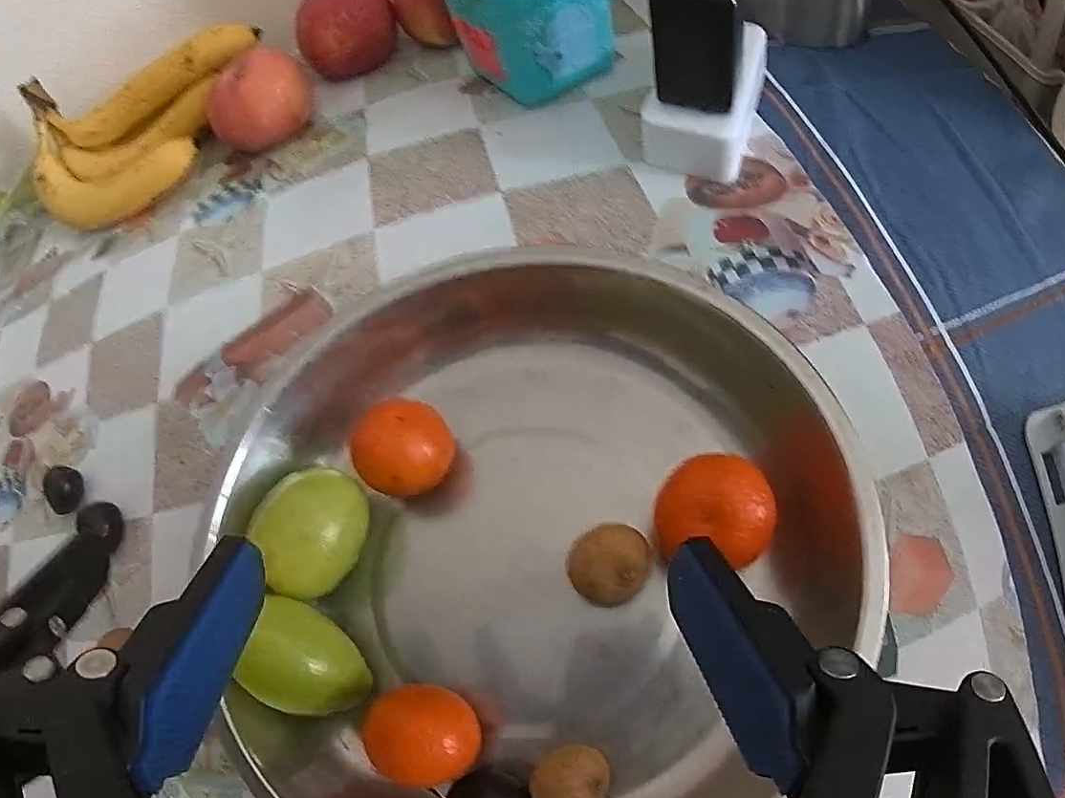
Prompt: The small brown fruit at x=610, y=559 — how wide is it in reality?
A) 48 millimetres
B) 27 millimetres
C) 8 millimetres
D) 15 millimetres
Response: B

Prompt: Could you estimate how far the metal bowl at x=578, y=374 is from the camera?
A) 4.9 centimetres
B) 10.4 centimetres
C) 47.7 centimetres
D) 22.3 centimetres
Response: D

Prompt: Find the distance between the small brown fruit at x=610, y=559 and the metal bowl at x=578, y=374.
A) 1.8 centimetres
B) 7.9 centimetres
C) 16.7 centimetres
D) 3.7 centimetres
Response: B

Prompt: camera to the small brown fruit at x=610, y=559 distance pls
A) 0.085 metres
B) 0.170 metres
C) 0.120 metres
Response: B

